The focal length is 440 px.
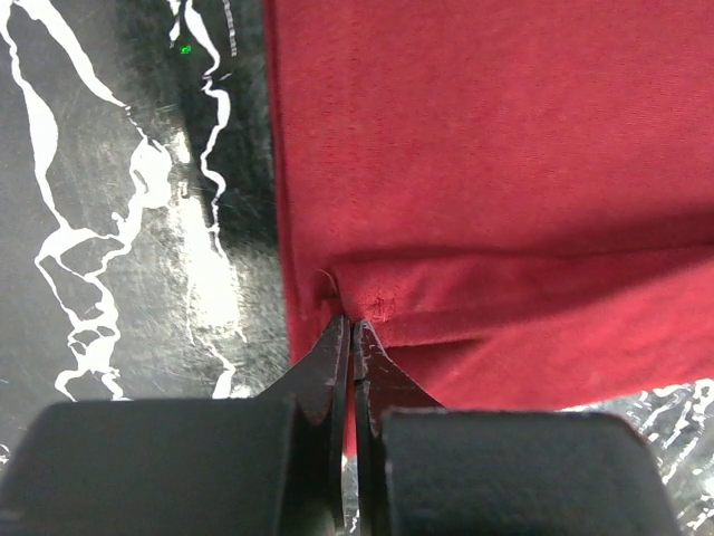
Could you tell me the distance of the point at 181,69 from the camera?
117 millimetres

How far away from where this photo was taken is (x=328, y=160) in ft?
0.45

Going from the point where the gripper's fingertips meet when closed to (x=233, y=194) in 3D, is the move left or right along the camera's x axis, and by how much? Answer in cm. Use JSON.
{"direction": "left", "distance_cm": 3.8}

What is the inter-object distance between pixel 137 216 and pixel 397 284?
89 mm

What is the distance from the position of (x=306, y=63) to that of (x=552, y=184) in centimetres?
9.9

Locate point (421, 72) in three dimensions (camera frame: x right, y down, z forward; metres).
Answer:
(0.019, -0.061, 0.131)

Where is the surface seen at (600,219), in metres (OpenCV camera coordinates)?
(0.099, -0.021, 0.176)

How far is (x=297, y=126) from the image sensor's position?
0.427 ft

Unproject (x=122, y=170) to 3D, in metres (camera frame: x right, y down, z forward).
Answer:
(-0.069, -0.030, 0.126)

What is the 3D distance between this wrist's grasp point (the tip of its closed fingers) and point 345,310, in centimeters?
0.7

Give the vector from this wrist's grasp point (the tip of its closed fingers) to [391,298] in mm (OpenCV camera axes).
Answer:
(14, -10, 10)

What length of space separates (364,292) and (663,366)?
0.573 feet

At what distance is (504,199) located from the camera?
15.9cm

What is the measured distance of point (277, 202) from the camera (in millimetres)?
142

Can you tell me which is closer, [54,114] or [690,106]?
[54,114]

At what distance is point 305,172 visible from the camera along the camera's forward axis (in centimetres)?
13.7

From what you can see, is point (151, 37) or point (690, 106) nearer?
point (151, 37)

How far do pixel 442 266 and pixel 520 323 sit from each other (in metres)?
0.05

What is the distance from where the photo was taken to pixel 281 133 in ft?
0.43

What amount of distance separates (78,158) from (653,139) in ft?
0.64

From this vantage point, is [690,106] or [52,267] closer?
[52,267]

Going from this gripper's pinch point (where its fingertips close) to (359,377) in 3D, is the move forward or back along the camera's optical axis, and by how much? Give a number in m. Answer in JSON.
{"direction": "back", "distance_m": 0.055}

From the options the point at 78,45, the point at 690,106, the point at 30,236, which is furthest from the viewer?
the point at 690,106

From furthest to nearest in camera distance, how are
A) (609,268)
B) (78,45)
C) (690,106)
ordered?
(609,268), (690,106), (78,45)

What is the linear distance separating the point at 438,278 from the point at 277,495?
0.14 meters

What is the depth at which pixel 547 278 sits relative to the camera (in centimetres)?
18.4

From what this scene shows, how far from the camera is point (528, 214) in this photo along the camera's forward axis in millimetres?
165
